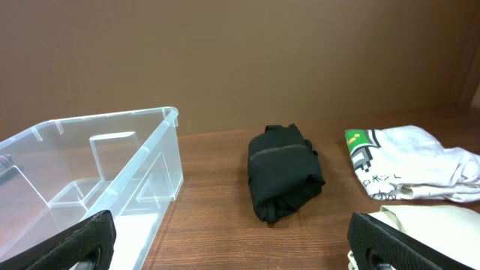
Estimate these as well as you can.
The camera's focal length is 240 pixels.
Input: gripper-frame offset to the smooth white garment @ (442, 225) in centimetres? Return JSON. Use signs: + is right and down and forward.
Output: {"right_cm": 19.1, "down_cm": 10.0, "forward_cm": 9.9}
Input: Tell me the along-axis distance from the gripper's tips to the cloth @ (286, 178). Measure in centimetres. Return JSON.
Output: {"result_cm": 19.6}
Input: Estimate the left/right move needed to align the gripper with the cloth @ (286, 178). Measure in centimetres. Return JSON. Use signs: + is right.
Output: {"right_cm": 6.2}
